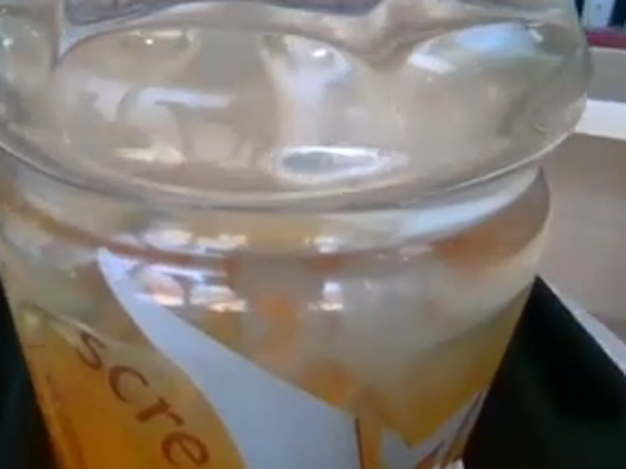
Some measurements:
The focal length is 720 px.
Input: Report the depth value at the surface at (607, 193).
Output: roughly 18 in
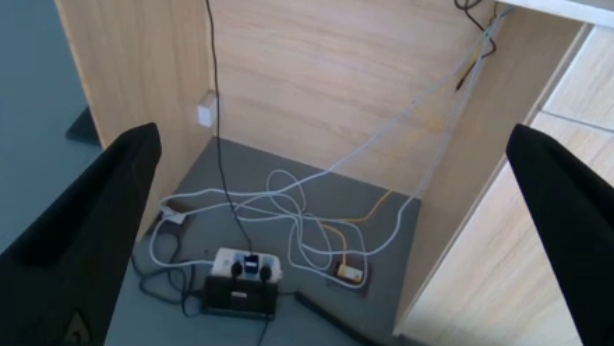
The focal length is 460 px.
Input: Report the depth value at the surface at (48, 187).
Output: roughly 56 in
